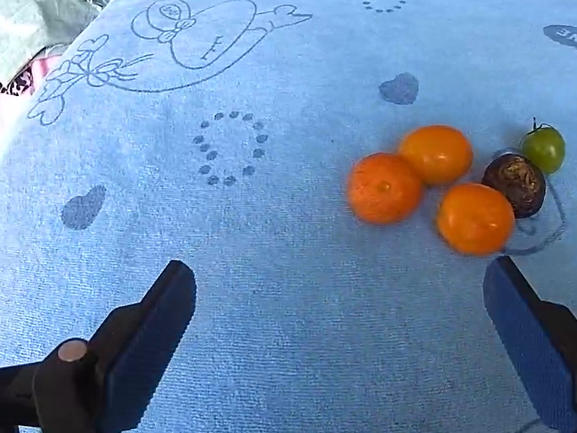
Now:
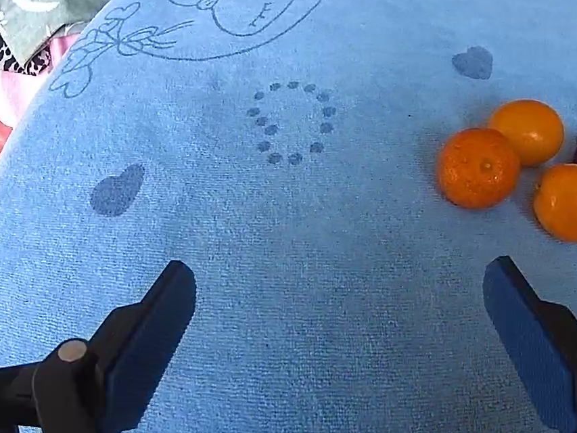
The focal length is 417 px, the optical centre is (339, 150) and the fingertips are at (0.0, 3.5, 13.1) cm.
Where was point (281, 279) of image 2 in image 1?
[210, 282]
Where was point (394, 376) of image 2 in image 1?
[298, 366]
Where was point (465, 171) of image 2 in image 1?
[366, 192]
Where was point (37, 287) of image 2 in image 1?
[17, 289]
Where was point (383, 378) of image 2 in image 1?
[289, 367]
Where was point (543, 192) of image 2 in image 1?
[444, 210]
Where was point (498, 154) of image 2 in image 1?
[396, 177]
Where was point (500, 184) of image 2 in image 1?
[399, 203]
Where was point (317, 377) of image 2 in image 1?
[235, 363]
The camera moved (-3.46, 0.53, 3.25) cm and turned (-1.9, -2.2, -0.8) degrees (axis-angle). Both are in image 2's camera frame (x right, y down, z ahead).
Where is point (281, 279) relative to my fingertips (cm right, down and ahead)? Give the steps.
In image 1: (210, 282)
Lens distortion: too large to triangulate
Depth by eye ≈ 17.3 cm
Right of the camera ≈ -2.5 cm
Down from the camera ≈ 5.5 cm
Offset = (right, down, depth) - fingertips = (-2.5, 5.5, 17.3) - (0.0, 3.5, 13.1) = (-2.5, 2.0, 4.2) cm
Between the fingers? no
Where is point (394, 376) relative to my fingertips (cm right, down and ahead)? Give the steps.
In image 1: (298, 366)
Lens distortion: too large to triangulate
Depth by eye ≈ 14.4 cm
Right of the camera ≈ 2.1 cm
Down from the camera ≈ 8.8 cm
Offset = (right, down, depth) - fingertips = (2.1, 8.8, 14.4) - (0.0, 3.5, 13.1) = (2.1, 5.3, 1.3) cm
Between the fingers? no
